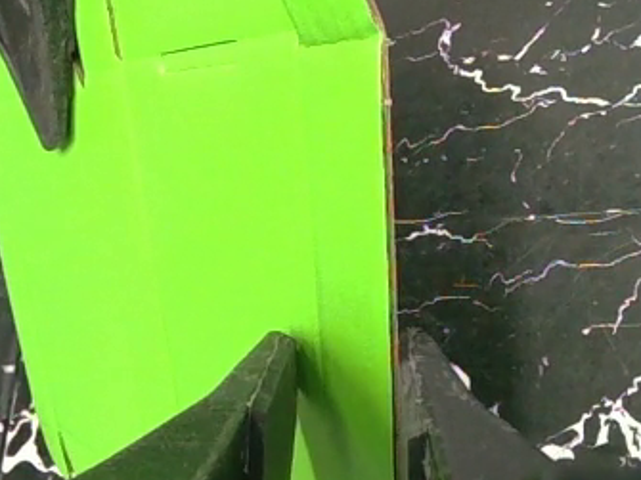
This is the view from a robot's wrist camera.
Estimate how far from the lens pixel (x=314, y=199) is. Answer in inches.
The depth is 5.7 in.
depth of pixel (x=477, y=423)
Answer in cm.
Looks like 9.6 cm.
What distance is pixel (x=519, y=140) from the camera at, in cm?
Depth: 31.7 cm.
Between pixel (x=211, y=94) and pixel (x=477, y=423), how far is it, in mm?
Roughly 95 mm in a straight line.
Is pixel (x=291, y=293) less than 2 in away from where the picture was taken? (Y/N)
N
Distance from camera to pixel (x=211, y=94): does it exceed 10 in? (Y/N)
N
